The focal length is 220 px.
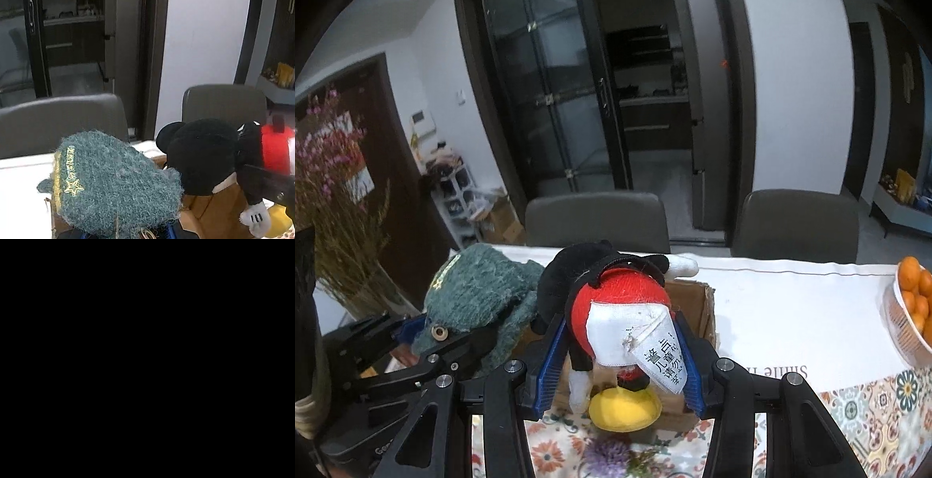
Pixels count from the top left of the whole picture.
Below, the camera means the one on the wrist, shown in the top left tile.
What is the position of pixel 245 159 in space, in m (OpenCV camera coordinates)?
(0.067, 0.024, 0.135)

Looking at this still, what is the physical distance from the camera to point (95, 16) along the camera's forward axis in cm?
280.3

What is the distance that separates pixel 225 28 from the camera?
1.305 m

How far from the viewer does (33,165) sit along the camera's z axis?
44.9 centimetres

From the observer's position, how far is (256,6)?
2.330 meters

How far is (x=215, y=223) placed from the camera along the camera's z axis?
0.305m

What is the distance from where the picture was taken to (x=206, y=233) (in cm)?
32.5

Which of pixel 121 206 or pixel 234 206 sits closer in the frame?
pixel 121 206

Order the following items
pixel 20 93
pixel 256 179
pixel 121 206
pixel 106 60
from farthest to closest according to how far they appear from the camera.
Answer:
1. pixel 106 60
2. pixel 20 93
3. pixel 256 179
4. pixel 121 206

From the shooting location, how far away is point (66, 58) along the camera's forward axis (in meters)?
2.931

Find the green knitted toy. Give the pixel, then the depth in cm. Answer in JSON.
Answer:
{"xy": [112, 190], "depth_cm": 9.9}

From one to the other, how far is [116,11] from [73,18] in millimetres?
1772

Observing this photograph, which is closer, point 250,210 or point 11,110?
point 250,210

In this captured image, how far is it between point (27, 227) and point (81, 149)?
1.042ft

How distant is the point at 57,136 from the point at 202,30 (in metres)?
1.141

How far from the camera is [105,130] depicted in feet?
1.739

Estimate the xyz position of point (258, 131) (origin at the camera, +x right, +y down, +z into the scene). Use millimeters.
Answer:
(78, 5, 139)

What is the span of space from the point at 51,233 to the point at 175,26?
1.236m
